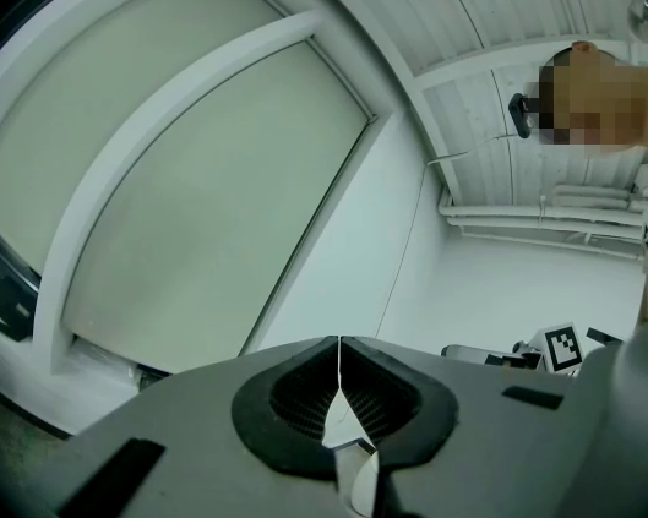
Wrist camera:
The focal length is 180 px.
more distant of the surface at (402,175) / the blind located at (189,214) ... surface at (402,175)
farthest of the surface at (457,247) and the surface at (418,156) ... surface at (457,247)
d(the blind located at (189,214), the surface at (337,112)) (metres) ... 1.104
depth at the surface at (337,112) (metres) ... 1.037
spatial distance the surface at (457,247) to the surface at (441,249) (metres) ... 0.188
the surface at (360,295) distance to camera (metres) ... 1.134
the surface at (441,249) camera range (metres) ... 1.894
